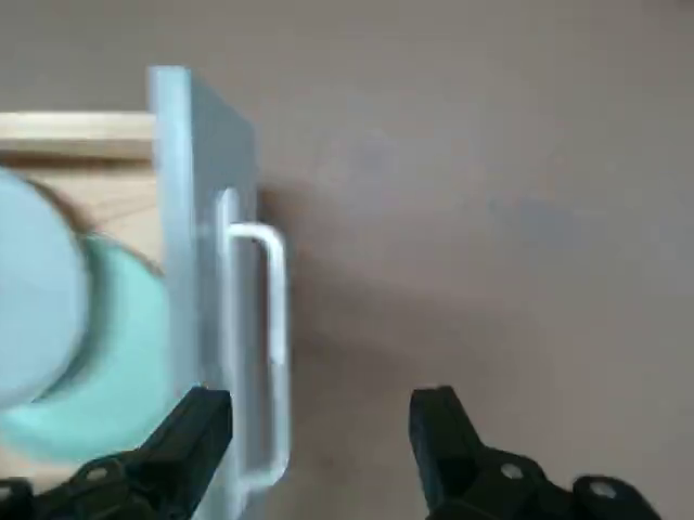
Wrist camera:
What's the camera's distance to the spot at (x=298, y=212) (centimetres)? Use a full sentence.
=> The spot at (x=298, y=212) has a depth from the camera of 49.7cm.
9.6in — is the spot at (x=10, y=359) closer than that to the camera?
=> No
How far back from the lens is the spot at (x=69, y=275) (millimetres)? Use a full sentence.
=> The spot at (x=69, y=275) appears at a camera distance of 309mm.
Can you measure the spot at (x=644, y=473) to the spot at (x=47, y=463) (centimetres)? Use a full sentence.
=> In the real scene, the spot at (x=644, y=473) and the spot at (x=47, y=463) are separated by 67.0cm, point to point.
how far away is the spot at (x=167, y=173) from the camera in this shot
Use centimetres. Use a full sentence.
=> Seen from the camera, the spot at (x=167, y=173) lies at a depth of 19.8cm.
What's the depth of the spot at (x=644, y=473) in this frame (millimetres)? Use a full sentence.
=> The spot at (x=644, y=473) appears at a camera distance of 534mm.
